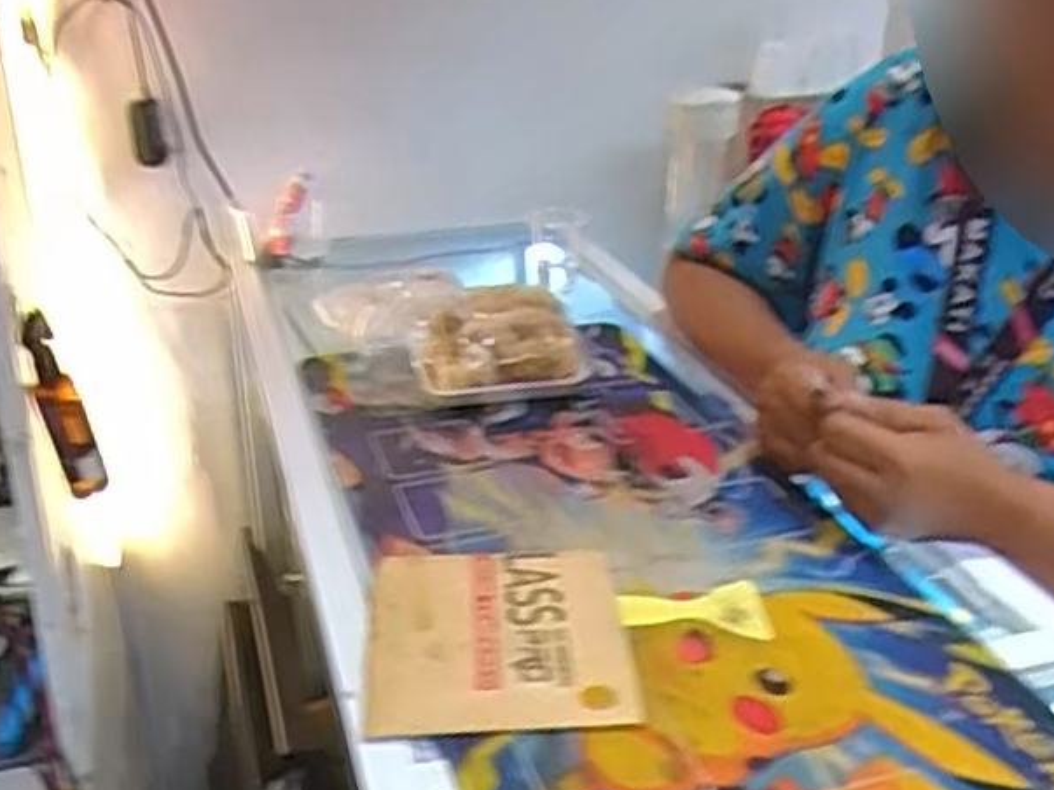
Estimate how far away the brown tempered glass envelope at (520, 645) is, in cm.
62.4
